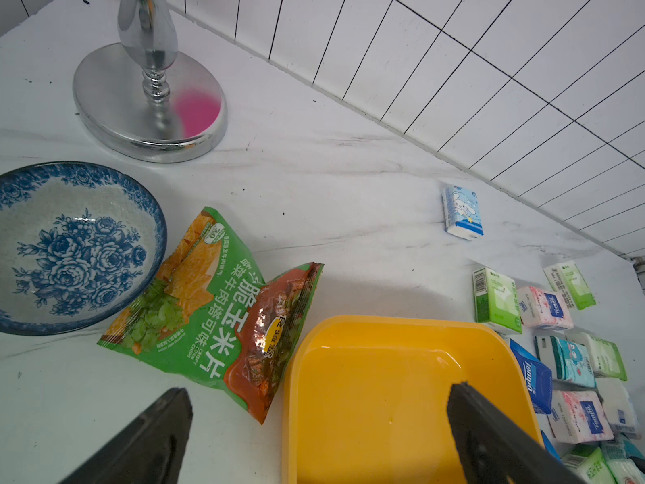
Looking at this photo, what's the depth of the spot at pixel [39, 20]? -> 28.9 cm
Judging from the image, how far is the spot at pixel [289, 372] from the spot at pixel [250, 189]? -> 19.2 cm
Depth of the spot at pixel [289, 372] from the viewer? -> 20.7 cm
Depth reading at the spot at pixel [271, 158]? -> 34.2 cm
Give me the range from the camera to the spot at pixel [383, 334]. -> 27.4 cm
Give the depth of the spot at pixel [250, 189] relative to the camera. -> 31.2 cm
Please estimate how far the spot at pixel [623, 183] lies from the spot at pixel [271, 158]. -> 62.4 cm
Please report the distance between the lens and the spot at pixel [254, 395]. -> 20.5 cm
